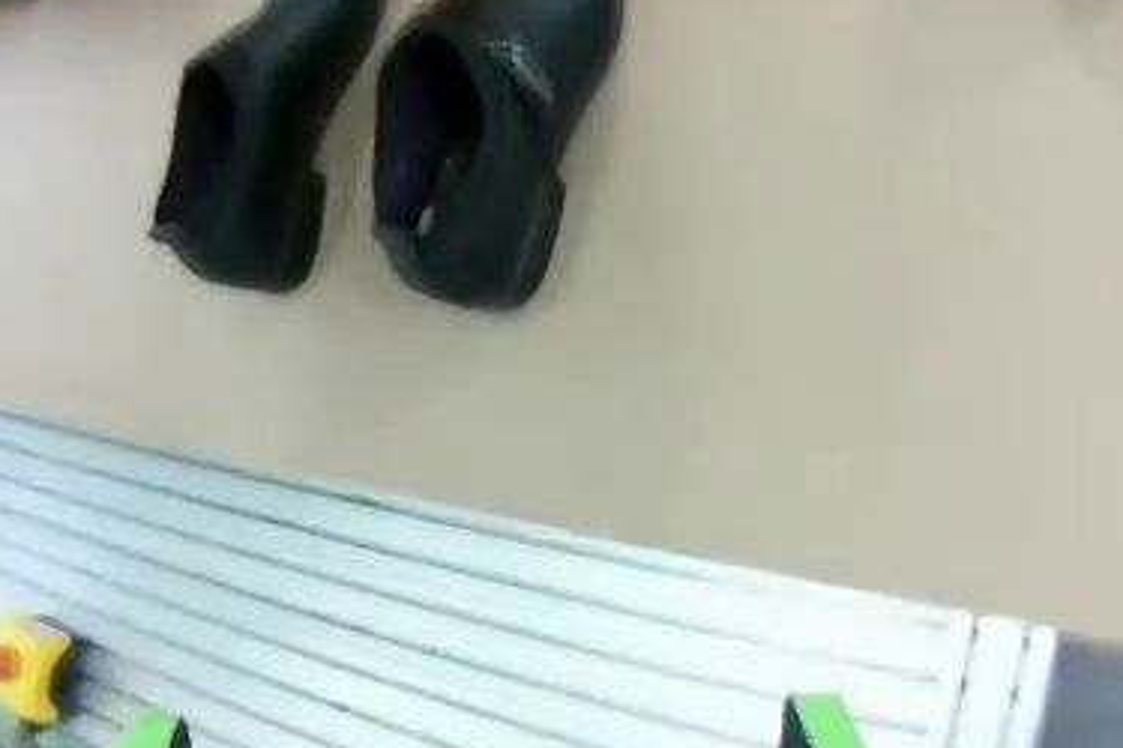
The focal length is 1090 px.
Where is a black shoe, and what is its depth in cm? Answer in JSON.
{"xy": [486, 82], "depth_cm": 49.5}
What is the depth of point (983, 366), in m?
0.44
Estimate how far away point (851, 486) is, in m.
0.47
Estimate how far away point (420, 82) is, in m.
0.52
